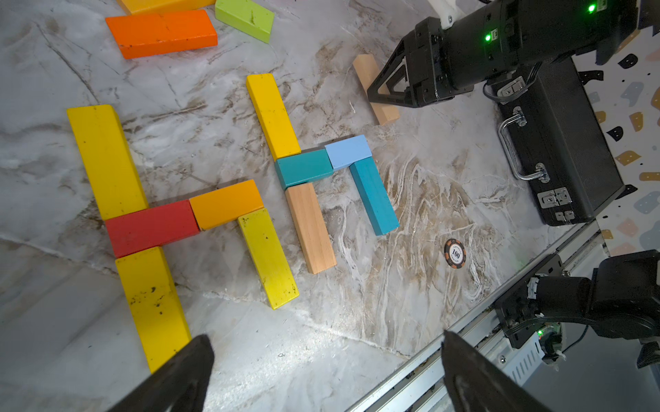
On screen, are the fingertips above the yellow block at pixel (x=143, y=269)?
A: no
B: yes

A: no

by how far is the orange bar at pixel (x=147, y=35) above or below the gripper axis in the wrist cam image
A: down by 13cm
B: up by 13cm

B: up by 13cm

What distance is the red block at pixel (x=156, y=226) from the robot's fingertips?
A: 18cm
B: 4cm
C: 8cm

A: 18cm

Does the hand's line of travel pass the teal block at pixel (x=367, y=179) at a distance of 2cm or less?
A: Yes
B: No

B: No

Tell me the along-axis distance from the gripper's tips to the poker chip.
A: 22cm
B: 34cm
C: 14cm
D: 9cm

A: 22cm

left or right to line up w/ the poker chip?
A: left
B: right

B: right

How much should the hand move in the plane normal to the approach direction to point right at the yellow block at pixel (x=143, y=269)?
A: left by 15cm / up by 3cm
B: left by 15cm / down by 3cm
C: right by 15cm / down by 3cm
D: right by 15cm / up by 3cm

B: left by 15cm / down by 3cm

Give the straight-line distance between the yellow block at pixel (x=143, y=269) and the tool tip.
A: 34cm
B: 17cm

B: 17cm

